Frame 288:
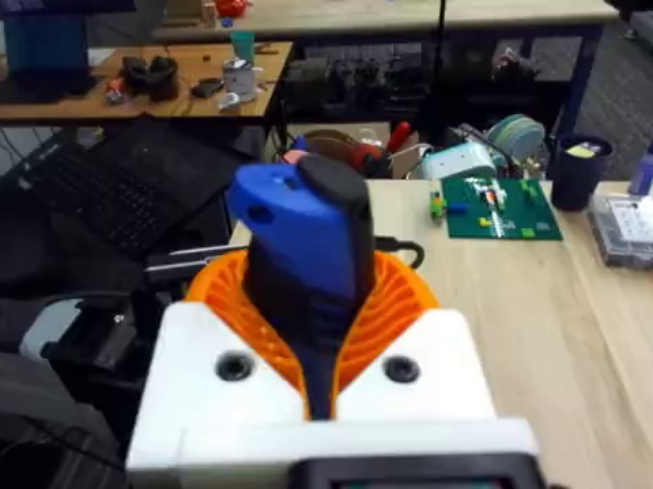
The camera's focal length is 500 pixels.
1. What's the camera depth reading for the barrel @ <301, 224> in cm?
Around 15.3 centimeters.
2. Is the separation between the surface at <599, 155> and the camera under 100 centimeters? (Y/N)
Y.
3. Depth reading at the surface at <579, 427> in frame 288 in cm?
About 51.5 centimeters from the camera.
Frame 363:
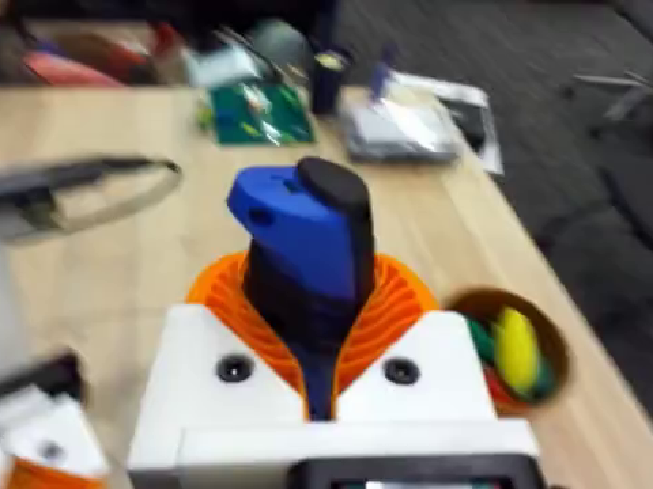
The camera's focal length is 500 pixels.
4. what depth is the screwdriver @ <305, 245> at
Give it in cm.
About 15.5 centimeters from the camera.
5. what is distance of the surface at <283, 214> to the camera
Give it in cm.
The camera is 15.0 centimeters from the surface at <283, 214>.
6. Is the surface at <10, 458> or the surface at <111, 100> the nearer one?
It looks like the surface at <10, 458> is nearer.
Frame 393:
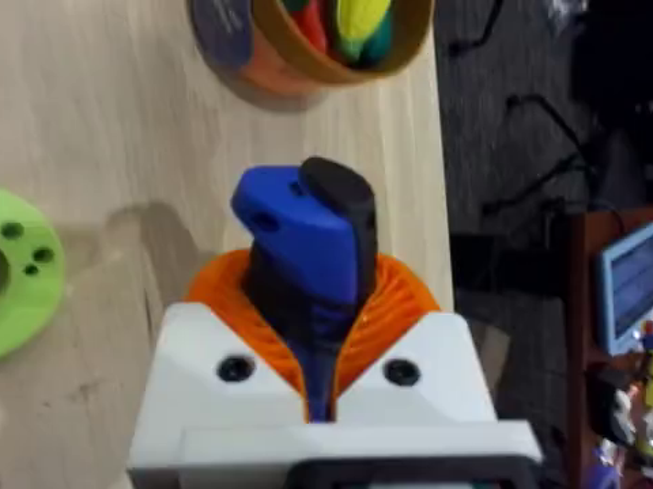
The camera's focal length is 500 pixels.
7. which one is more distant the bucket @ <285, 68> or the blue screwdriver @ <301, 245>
The bucket.
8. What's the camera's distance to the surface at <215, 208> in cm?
It's 33.4 centimeters away.
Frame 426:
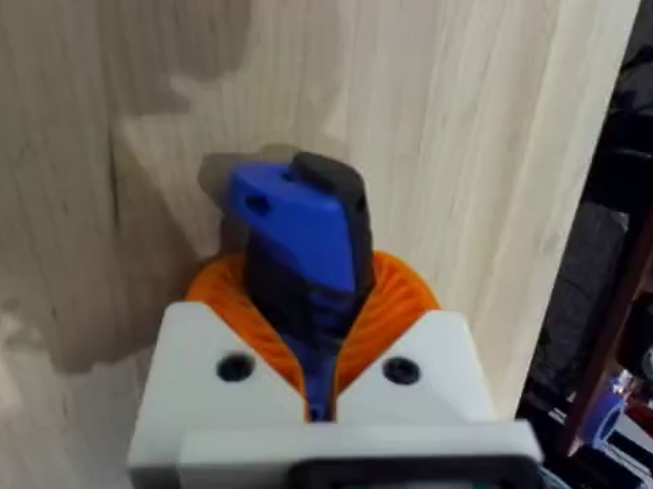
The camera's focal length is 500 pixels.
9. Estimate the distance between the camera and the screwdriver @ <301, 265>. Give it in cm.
16.3 centimeters from the camera.
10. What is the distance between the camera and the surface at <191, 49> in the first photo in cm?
Around 186.9 centimeters.
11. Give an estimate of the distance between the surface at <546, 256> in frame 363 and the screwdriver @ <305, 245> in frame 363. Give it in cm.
~208.5 centimeters
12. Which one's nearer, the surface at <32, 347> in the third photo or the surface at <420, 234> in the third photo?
Looks like the surface at <32, 347> in the third photo.
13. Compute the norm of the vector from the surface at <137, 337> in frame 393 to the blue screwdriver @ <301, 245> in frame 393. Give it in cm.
Close to 19.3 centimeters.
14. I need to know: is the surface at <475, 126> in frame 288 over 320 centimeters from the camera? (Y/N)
N.
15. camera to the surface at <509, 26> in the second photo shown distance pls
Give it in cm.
Estimated at 356.8 centimeters.
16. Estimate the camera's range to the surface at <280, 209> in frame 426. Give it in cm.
It's about 15.4 centimeters away.
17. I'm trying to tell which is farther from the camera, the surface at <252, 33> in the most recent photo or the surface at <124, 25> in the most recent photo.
The farther one is the surface at <252, 33> in the most recent photo.
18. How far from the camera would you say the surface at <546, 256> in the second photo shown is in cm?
It's about 204.2 centimeters away.
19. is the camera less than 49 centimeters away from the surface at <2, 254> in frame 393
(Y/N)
Y.
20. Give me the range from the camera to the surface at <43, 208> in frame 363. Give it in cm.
The depth is 26.7 centimeters.
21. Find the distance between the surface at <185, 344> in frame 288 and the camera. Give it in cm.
It's roughly 14.6 centimeters from the lens.
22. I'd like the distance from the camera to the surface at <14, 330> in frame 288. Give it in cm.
Roughly 38.1 centimeters from the viewpoint.
